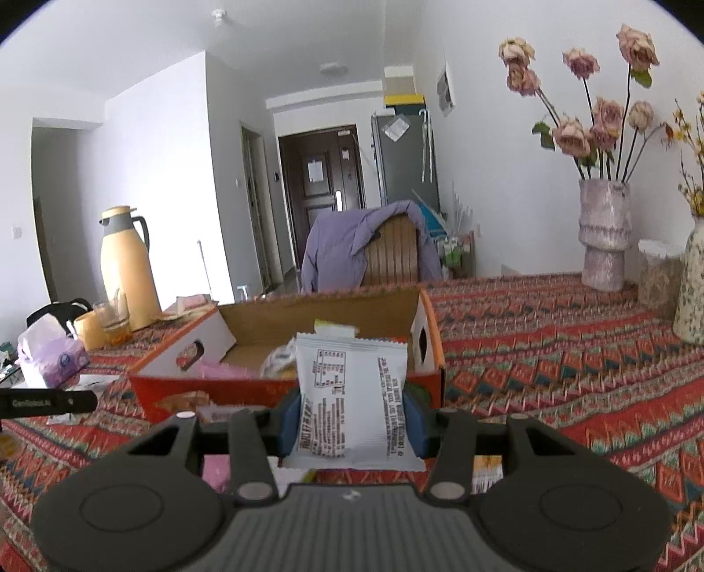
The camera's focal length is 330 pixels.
[request] Check if point column 441, row 132 is closer to camera than point column 271, row 255. Return a boolean.
[reply] true
[request] point column 632, row 291 further than 0.2 meters from cam
Return a boolean.
[reply] true
[request] Compute the depth of point column 255, row 45 in camera coordinates. Tell me briefly.
[reply] Depth: 2.23 meters.
[request] whats closer to the camera point column 358, row 414 or point column 393, row 127
Tell me briefly.
[reply] Point column 358, row 414.
[request] What is the depth value of point column 389, row 364? Tell me briefly.
[reply] The camera is 0.13 meters from point column 389, row 364.
[request] Estimate the real-world distance between point column 441, row 132 and point column 358, row 414. Tell me briefly.
[reply] It comes to 2.82 meters.
[request] What's the as-the-crow-flies distance from point column 389, row 364 to point column 271, row 255? Tell me briefly.
[reply] About 4.20 meters.
